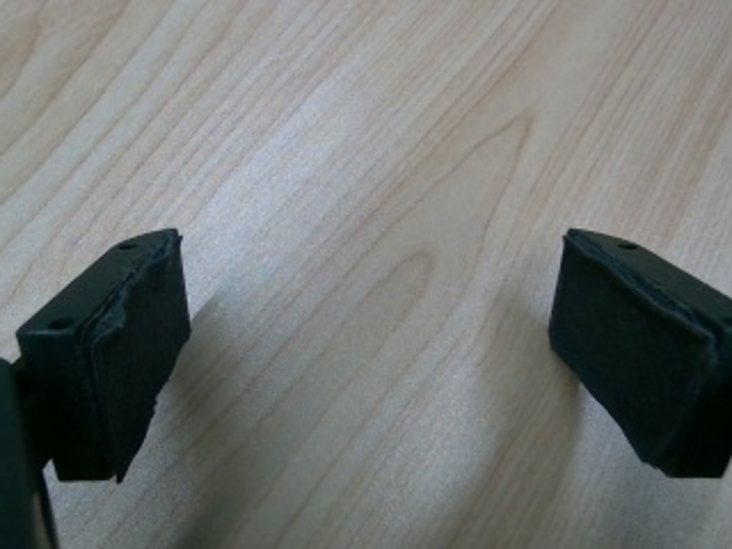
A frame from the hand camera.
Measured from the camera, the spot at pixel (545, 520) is 9.1 cm away.
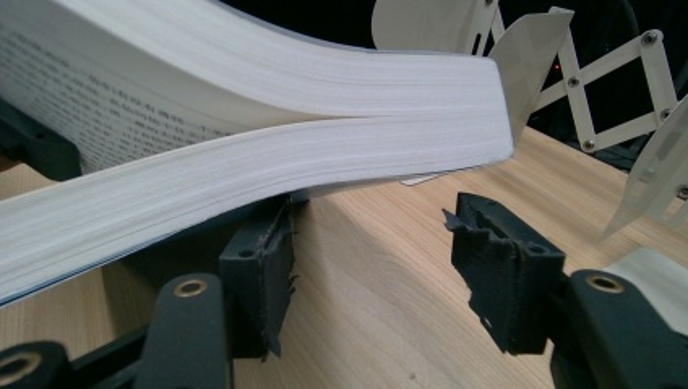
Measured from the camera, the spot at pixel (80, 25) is 9.8 cm away.
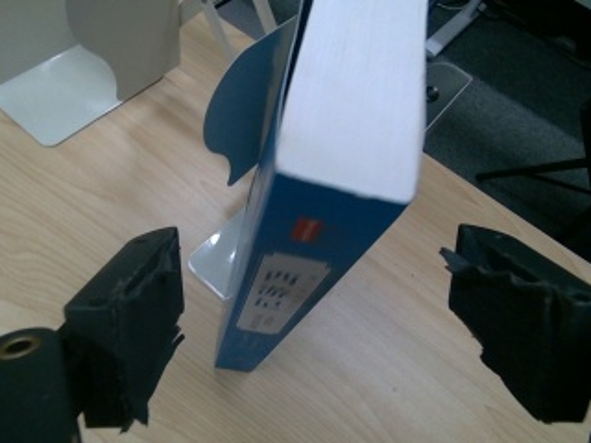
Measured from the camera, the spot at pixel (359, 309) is 32.8 cm away.
